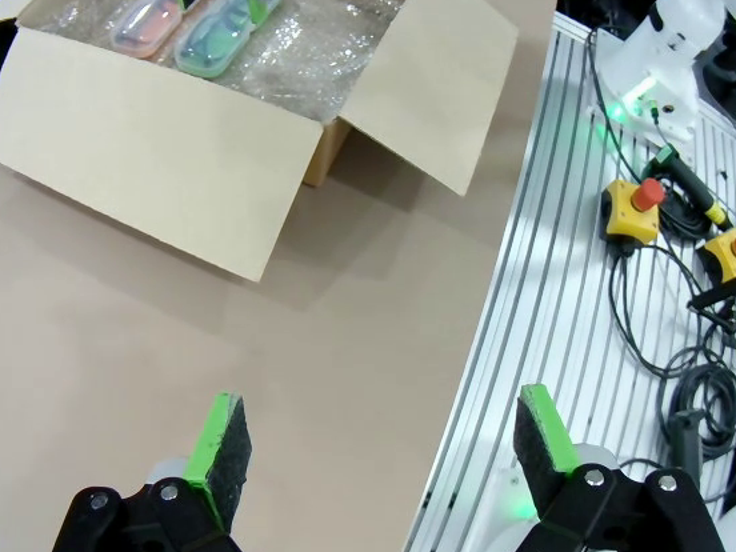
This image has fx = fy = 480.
[request] Quick one: how much further out is pixel (507, 478) than pixel (39, 324)?
[reply] approx. 16.1 centimetres
[request] Quick one: how much further out is pixel (220, 79) than pixel (27, 298)?
[reply] approx. 9.3 centimetres
[request] Quick one: how much further out is pixel (356, 312) than pixel (220, 246)?
[reply] approx. 5.9 centimetres
[request] Depth of pixel (216, 314) from the viewer?
[reply] approx. 39.2 centimetres
[request] dist pixel (507, 478) to pixel (27, 298)?
[reply] approx. 54.5 centimetres
[request] how far between pixel (220, 79) and pixel (216, 314)
[reply] approx. 24.6 centimetres
[request] Could you work out the distance between pixel (39, 324) and pixel (220, 246)?
[reply] approx. 19.4 centimetres
